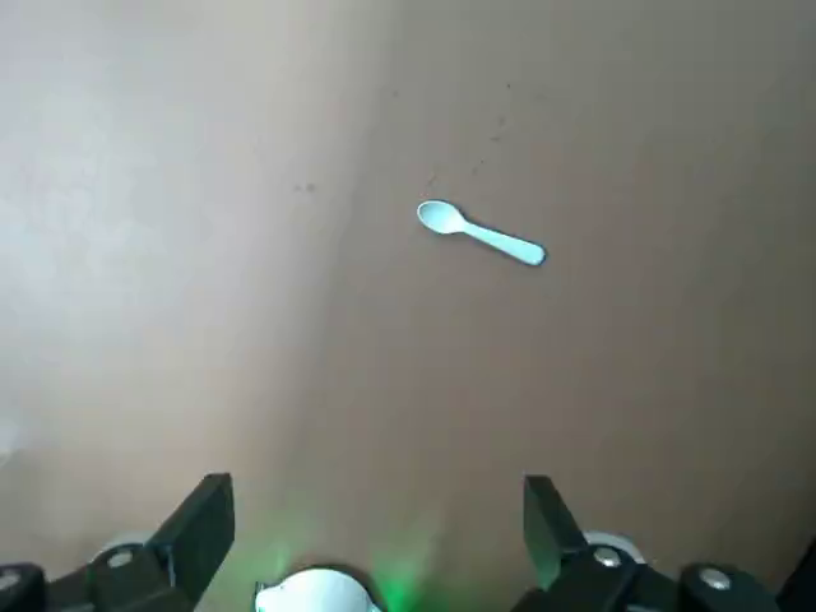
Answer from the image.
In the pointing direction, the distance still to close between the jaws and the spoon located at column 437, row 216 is 0.417 m.
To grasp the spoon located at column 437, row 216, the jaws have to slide right.
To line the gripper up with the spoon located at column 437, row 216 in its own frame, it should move 0.039 m to the right and 0.111 m up.
